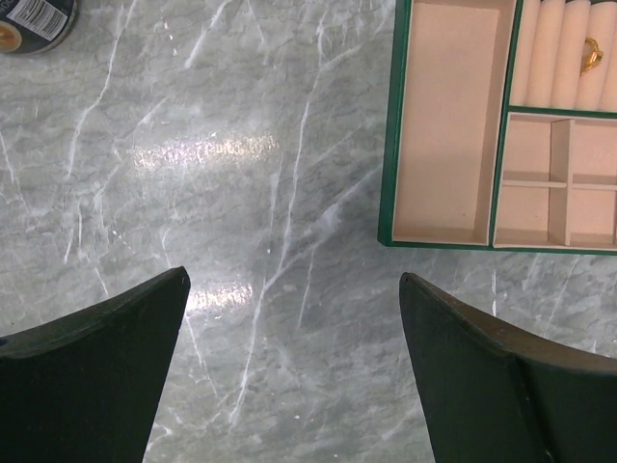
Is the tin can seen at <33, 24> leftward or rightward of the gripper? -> Left, no doubt.
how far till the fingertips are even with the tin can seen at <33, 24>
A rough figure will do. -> Roughly 0.13 m ahead of the tips.
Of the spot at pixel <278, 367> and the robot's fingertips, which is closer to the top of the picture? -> The robot's fingertips are nearer the top of the picture than the spot at pixel <278, 367>.
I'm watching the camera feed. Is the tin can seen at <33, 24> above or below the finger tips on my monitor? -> In the photo, the tin can seen at <33, 24> is above the finger tips.
